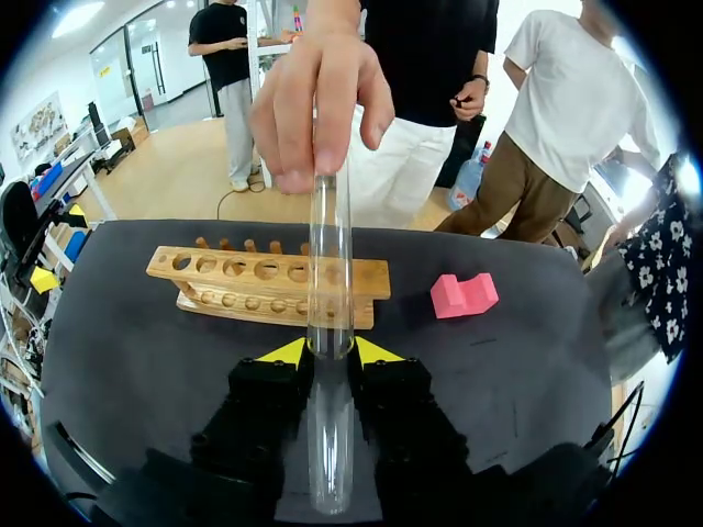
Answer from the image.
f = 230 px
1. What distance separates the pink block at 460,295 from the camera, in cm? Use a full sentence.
The pink block at 460,295 appears at a camera distance of 24.1 cm.
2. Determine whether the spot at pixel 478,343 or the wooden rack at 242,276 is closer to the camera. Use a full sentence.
When the spot at pixel 478,343 and the wooden rack at 242,276 are compared by distance to the camera, the closer is the wooden rack at 242,276.
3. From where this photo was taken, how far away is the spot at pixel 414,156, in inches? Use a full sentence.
From where the picture was taken, the spot at pixel 414,156 is about 23.9 in away.
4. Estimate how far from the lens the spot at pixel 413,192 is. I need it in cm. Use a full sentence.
In camera coordinates, the spot at pixel 413,192 has a depth of 71.3 cm.
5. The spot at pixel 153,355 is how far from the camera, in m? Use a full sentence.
The estimated depth of the spot at pixel 153,355 from the camera is 0.199 m.
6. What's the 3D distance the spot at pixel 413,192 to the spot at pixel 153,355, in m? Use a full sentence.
A straight line from the spot at pixel 413,192 to the spot at pixel 153,355 would be 0.773 m long.
